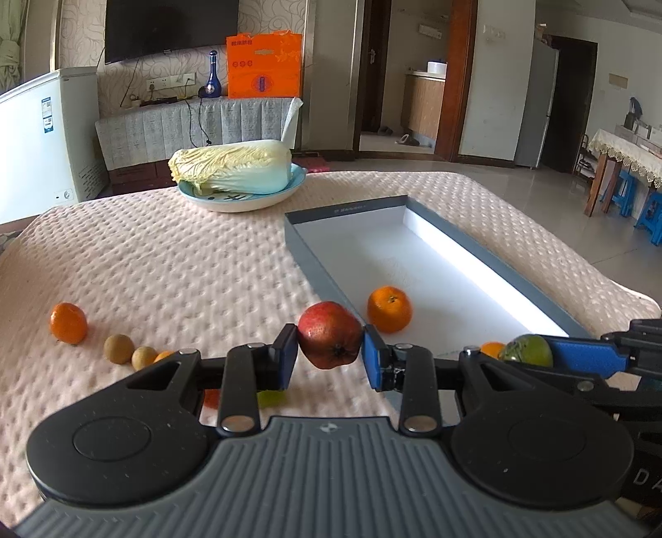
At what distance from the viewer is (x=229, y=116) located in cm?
151.2

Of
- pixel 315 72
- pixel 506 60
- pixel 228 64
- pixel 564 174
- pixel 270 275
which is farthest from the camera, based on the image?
pixel 564 174

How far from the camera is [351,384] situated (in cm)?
21.2

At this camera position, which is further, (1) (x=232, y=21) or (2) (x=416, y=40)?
(2) (x=416, y=40)

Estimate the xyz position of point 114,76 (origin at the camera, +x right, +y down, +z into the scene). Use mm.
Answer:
(-1457, -1234, 1424)

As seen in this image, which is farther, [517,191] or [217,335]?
[517,191]

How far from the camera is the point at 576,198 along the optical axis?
2.382 metres

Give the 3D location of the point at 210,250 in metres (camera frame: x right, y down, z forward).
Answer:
(-0.140, -0.011, 0.344)

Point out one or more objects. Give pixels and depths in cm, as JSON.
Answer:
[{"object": "big gray box", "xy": [414, 248], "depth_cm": 36.8}, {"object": "red fruit", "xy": [330, 340], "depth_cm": 13.9}]

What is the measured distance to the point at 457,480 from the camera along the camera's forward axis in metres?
0.042

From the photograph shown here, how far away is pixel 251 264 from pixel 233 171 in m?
0.175

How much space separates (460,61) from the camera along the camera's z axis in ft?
6.749

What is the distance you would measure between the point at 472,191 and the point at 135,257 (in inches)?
23.41

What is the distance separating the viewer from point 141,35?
129.3 centimetres

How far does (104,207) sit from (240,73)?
4.402 feet

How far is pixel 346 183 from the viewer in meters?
0.543

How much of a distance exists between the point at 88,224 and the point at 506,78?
3.155m

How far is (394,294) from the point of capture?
0.805ft
